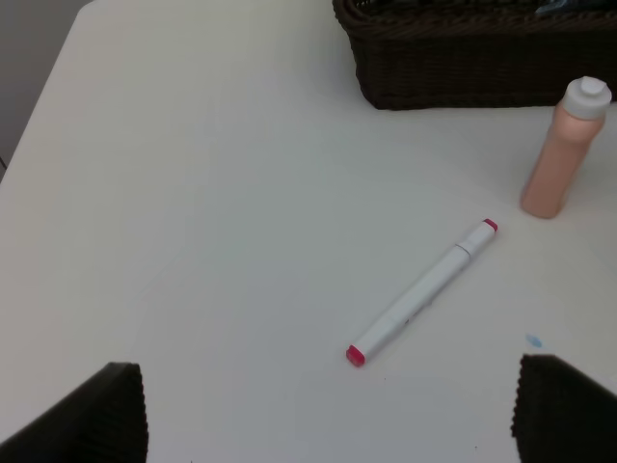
To bring the tool in line with the white red-ended marker, nudge it right.
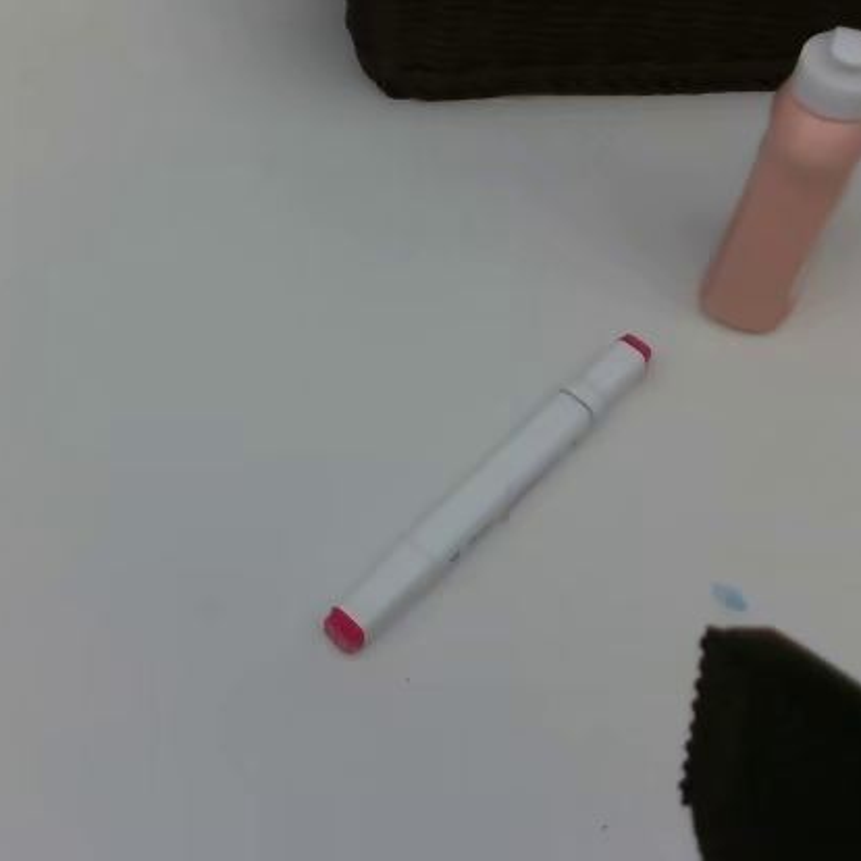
To bring the tool in line with the marker, nudge it right.
